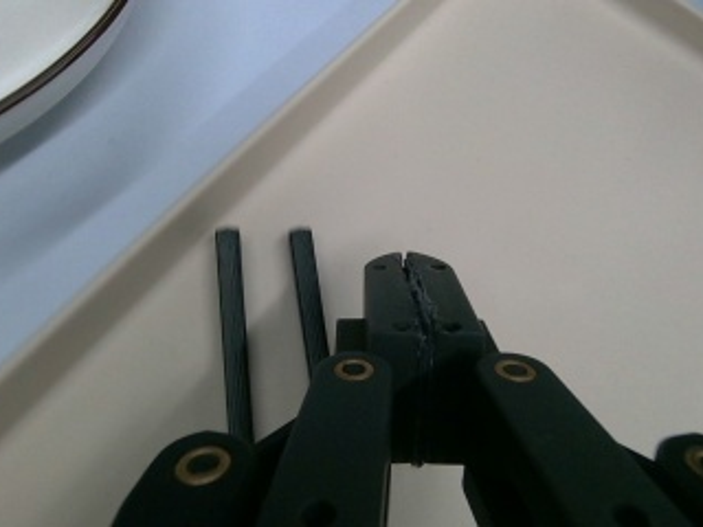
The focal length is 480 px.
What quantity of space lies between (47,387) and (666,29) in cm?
24.8

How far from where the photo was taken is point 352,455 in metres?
0.054

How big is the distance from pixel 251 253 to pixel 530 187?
0.092m

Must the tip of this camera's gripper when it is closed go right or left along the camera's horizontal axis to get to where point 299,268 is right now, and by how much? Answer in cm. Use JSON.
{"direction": "left", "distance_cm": 2.6}

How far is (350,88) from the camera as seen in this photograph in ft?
0.500

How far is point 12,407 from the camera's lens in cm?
10.3

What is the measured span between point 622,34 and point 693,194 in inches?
2.92

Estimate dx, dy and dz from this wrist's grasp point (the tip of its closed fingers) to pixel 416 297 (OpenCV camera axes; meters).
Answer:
(0.000, -0.001, -0.026)

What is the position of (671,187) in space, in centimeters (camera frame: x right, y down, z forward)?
(11.4, -2.7, 16.6)

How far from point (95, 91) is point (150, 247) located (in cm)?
6.2

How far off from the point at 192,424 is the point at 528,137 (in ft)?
0.449

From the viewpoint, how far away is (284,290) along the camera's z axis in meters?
0.128

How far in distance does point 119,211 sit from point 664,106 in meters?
0.196

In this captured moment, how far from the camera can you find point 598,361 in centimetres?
13.7

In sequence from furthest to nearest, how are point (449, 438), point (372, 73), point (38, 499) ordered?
point (372, 73) > point (38, 499) > point (449, 438)

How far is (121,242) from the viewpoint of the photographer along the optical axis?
0.128 meters

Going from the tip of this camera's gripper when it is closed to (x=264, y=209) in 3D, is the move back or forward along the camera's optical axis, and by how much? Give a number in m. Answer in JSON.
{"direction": "forward", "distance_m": 0.022}

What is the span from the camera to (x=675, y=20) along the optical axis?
0.190 meters

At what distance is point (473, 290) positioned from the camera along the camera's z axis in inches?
5.42

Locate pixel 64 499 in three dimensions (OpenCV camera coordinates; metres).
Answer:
(-0.062, 0.051, 0.103)

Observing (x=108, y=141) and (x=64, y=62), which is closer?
(x=64, y=62)

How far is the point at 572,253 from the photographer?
14.8 centimetres

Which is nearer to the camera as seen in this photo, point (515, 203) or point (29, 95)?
point (29, 95)

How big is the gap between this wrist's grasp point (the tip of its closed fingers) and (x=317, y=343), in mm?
27

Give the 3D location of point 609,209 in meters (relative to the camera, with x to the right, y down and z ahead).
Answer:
(0.087, -0.018, 0.157)

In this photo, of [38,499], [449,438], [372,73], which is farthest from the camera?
[372,73]

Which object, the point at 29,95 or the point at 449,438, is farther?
the point at 29,95
